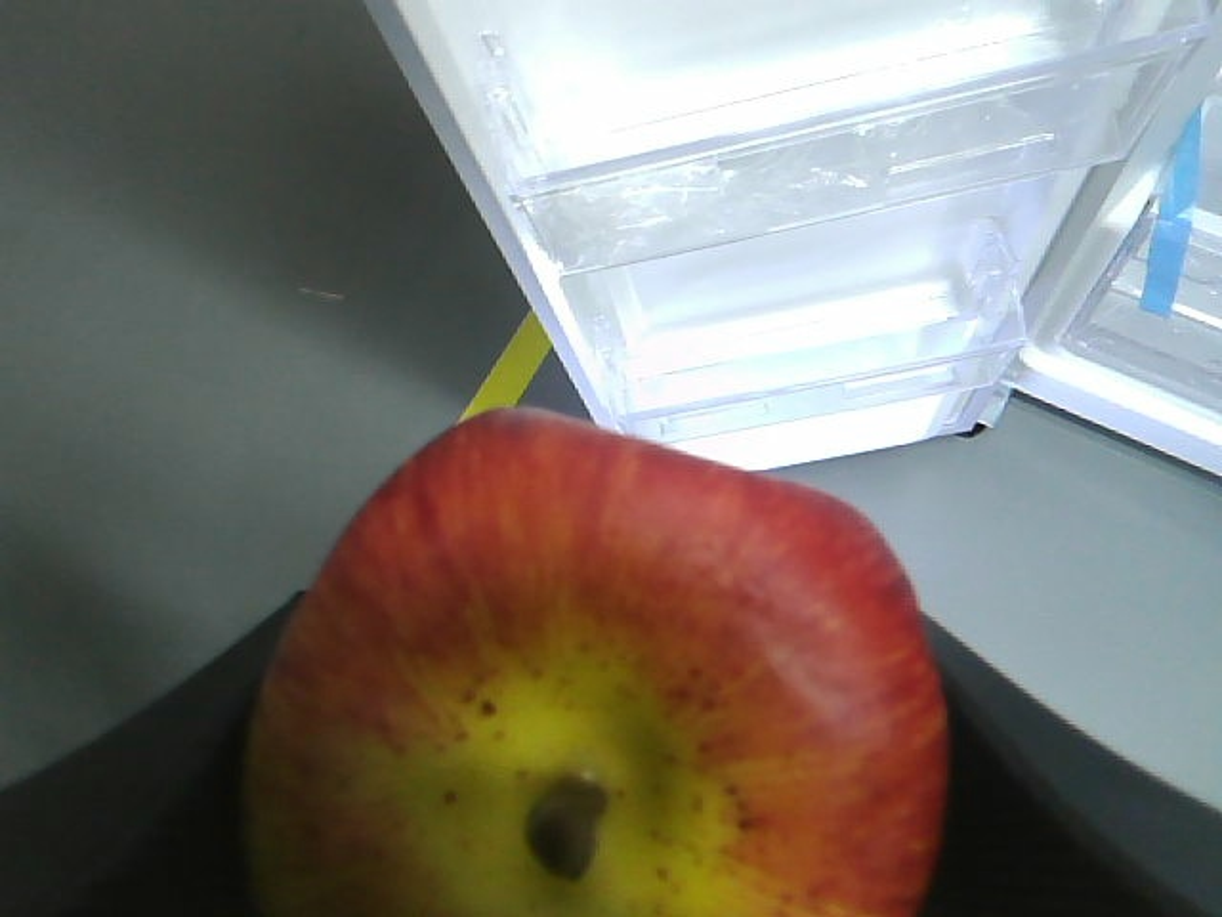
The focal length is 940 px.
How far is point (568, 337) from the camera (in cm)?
63.4
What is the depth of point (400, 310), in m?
1.317
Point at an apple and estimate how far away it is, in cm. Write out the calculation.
Pixel: (596, 673)
Edges: (272, 662), (930, 662)
Size in the image = 930 - 272 = 658 px
Actual size ~ 6.4 cm
Depth = focal length * actual size / size in the image = 940 * 6.4 / 658 = 9.1 cm
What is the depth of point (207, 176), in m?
1.478
